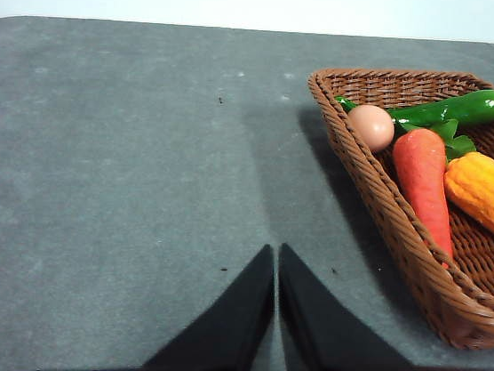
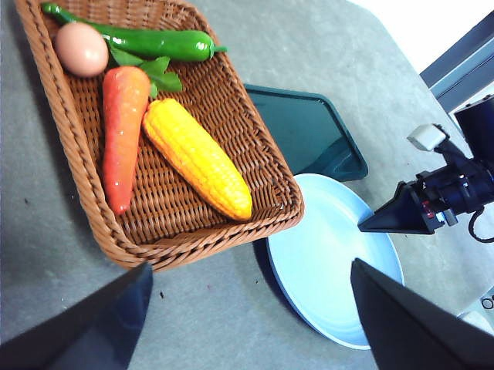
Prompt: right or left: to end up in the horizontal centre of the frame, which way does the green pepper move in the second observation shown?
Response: Right.

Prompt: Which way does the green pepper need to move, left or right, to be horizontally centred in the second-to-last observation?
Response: Left.

